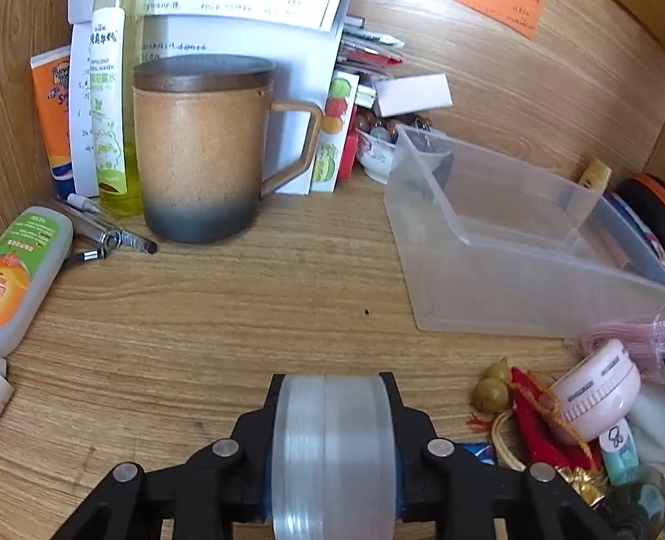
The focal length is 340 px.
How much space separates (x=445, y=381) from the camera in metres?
0.172

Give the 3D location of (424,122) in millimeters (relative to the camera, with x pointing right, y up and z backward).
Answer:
(89, 145, -302)

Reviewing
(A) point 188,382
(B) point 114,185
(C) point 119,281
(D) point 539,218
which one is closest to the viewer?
(A) point 188,382

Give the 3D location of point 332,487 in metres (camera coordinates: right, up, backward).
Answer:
(0.000, -0.051, -0.069)

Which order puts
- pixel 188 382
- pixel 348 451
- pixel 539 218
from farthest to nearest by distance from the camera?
pixel 539 218, pixel 188 382, pixel 348 451

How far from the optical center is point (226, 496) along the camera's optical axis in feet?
0.207

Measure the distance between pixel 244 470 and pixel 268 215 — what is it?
0.682 ft

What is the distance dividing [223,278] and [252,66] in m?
0.129

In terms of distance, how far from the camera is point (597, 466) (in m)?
0.118

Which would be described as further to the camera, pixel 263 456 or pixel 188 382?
pixel 188 382

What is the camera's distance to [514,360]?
0.633 ft

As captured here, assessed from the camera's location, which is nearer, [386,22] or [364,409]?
[364,409]

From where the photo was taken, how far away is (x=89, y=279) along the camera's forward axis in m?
0.174

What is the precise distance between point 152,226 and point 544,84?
0.459m

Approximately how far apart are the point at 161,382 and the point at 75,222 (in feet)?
0.473

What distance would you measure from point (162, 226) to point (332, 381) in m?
0.160

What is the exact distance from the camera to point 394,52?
23.1 centimetres

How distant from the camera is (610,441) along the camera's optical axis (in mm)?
122

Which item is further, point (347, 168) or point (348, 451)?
point (347, 168)

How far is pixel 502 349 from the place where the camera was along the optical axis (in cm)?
19.8

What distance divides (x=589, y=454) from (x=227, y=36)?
334mm

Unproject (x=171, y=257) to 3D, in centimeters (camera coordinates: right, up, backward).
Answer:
(-10.4, 1.0, -20.3)

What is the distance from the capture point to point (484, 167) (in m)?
0.284
